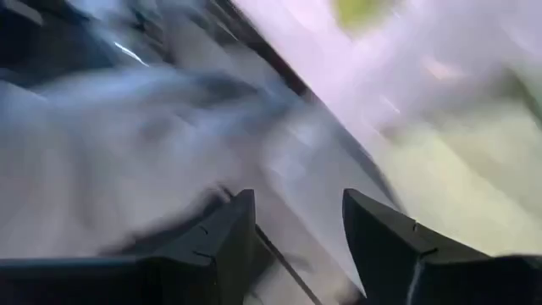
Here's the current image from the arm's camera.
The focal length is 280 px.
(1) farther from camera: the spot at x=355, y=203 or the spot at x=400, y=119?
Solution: the spot at x=400, y=119
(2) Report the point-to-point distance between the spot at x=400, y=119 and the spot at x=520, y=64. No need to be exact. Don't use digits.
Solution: four inches
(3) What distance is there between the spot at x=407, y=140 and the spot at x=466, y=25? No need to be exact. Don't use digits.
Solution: five inches
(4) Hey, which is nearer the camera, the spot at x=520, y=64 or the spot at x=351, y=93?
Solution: the spot at x=520, y=64
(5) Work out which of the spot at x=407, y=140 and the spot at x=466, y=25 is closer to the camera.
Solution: the spot at x=466, y=25
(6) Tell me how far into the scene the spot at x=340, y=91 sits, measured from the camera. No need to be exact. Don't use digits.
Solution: thirteen inches
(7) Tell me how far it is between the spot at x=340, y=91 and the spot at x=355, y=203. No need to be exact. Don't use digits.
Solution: ten inches
